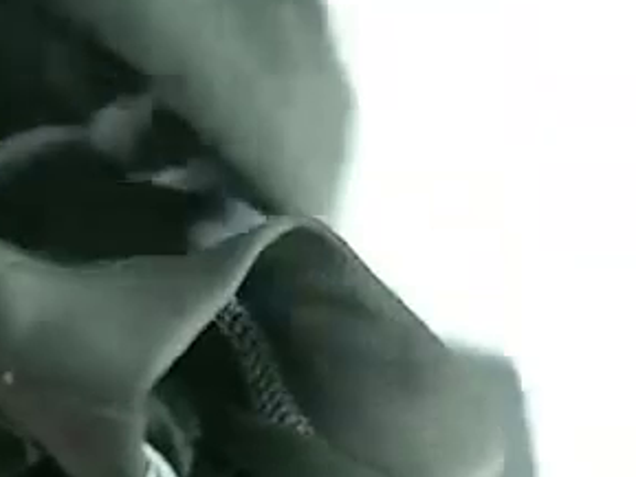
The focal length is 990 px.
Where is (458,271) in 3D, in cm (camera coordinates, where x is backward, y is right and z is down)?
(-20.4, 2.8, 0.7)

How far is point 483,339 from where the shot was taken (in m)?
0.208

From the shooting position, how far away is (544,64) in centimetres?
20.1

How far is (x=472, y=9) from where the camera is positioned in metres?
0.195

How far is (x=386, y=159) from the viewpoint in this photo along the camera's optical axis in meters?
0.196

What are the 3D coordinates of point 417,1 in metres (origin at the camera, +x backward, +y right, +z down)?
(-0.192, 0.018, -0.044)

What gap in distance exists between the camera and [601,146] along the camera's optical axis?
208mm

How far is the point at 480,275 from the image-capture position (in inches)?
8.10

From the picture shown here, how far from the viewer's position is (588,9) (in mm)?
202

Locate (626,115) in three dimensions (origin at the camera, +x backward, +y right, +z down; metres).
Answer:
(-0.209, 0.061, -0.024)

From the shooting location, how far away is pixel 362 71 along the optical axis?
192 mm

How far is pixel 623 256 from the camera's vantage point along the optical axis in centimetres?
21.5
